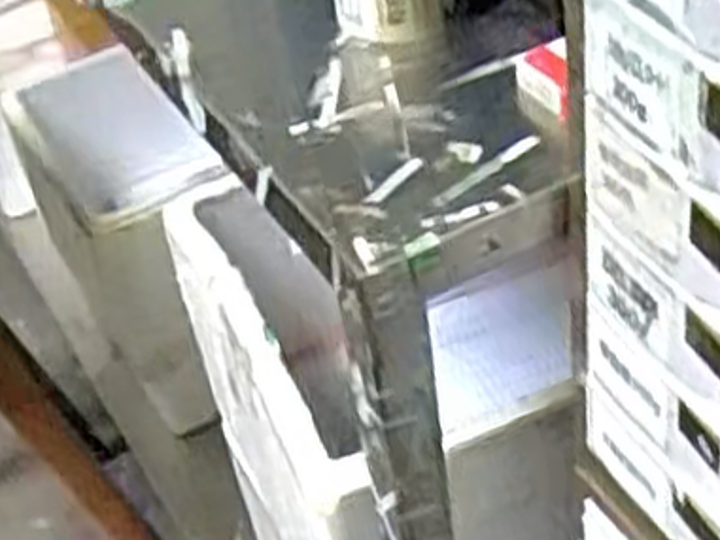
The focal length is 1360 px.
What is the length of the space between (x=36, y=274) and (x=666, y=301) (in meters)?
1.551

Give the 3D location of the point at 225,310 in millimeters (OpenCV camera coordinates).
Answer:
(-90, 28, 927)

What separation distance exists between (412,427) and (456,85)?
0.169 m

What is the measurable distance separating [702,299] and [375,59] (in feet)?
0.793

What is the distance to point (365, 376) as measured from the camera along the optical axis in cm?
62.9

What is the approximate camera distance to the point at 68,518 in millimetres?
1733

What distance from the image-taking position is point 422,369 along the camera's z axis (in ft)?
2.087

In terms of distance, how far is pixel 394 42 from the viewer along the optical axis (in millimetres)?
713

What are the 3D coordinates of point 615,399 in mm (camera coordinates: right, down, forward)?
(119, 60, 626)

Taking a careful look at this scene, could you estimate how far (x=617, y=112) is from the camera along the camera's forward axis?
1.783ft

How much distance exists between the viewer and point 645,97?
52.0 cm

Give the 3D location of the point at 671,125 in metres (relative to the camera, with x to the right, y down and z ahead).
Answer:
(0.117, -0.054, 0.513)

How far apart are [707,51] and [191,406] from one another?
1182 mm

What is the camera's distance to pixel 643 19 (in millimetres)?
501

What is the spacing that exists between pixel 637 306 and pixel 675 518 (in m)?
0.111

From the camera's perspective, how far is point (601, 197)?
57.6cm

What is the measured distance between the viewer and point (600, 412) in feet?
2.140
